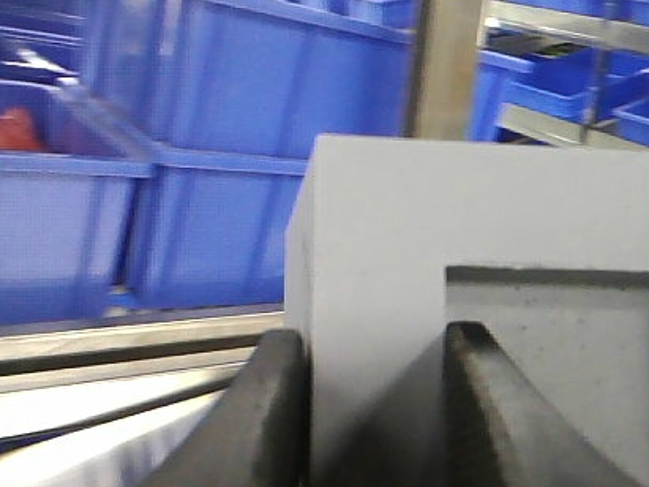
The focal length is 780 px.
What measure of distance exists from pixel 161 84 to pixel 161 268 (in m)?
0.183

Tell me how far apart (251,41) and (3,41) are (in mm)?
573

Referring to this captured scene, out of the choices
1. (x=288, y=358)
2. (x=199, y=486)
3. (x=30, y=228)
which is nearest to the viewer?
(x=199, y=486)

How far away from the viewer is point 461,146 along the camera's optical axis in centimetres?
12.1

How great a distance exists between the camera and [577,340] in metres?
0.130

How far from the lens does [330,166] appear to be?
0.376 ft

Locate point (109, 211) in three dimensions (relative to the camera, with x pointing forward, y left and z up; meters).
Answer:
(0.745, 0.200, 0.031)

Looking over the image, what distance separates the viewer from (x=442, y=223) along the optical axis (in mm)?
117

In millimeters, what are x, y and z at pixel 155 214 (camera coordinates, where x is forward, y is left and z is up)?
(779, 165, 29)

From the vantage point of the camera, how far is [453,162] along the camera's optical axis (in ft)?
0.390

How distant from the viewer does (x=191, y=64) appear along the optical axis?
737mm

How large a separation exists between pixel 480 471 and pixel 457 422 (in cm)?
1.5

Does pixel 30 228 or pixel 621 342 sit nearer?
pixel 621 342

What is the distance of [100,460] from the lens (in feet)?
2.159

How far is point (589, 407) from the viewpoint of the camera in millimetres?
129

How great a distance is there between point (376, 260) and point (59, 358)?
2.168 ft

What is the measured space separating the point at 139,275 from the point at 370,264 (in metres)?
0.717

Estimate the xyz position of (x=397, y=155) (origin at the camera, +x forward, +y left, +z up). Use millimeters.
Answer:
(117, -11, 13)

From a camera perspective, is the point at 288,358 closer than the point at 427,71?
Yes

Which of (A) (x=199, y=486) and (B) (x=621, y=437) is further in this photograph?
(B) (x=621, y=437)

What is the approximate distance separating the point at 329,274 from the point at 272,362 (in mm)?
15

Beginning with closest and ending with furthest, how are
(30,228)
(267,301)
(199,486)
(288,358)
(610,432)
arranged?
(199,486) → (288,358) → (610,432) → (30,228) → (267,301)

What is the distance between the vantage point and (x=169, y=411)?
28.58 inches
